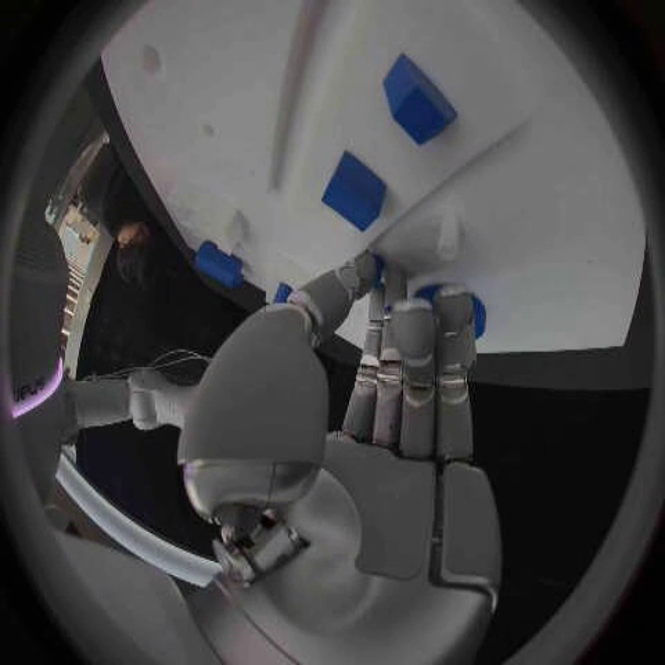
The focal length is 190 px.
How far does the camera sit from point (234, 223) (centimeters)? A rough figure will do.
14 centimeters
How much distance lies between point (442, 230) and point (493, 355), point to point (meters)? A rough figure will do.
0.18 meters
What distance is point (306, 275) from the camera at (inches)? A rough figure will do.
7 inches
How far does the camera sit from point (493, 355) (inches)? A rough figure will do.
7 inches
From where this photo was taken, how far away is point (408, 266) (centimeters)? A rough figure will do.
12 centimeters
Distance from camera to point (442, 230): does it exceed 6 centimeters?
Yes
